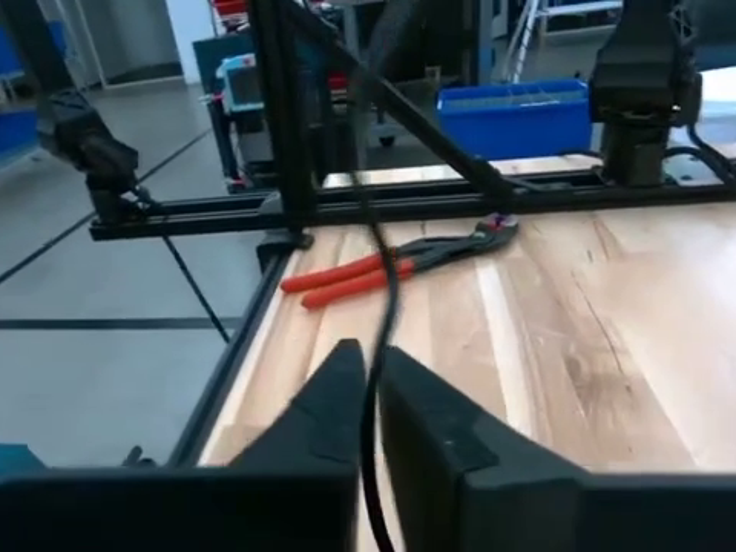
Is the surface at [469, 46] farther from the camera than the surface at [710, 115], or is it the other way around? The surface at [469, 46].
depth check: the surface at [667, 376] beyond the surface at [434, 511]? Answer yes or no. Yes.
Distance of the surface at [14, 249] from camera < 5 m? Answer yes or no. Yes.
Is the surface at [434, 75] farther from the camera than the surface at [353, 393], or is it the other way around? The surface at [434, 75].
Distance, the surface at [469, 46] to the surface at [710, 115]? 1.98 m.
